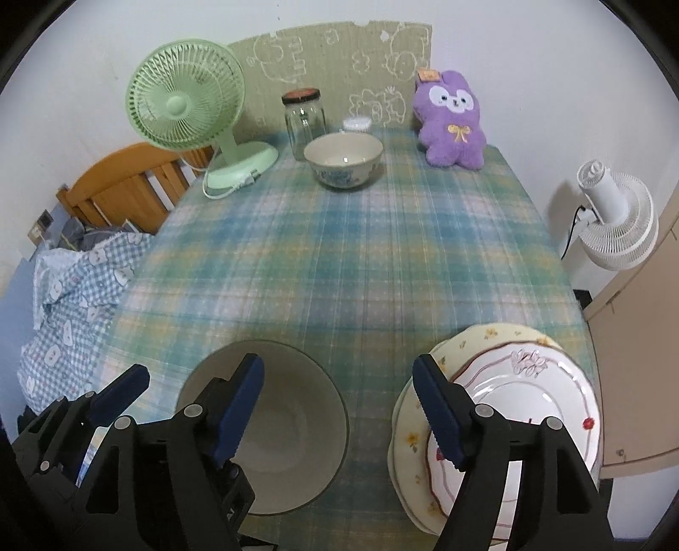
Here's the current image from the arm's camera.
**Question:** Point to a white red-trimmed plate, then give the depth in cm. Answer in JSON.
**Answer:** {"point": [526, 399], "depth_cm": 18}

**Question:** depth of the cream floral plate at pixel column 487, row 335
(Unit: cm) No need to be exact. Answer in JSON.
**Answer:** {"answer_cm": 21}

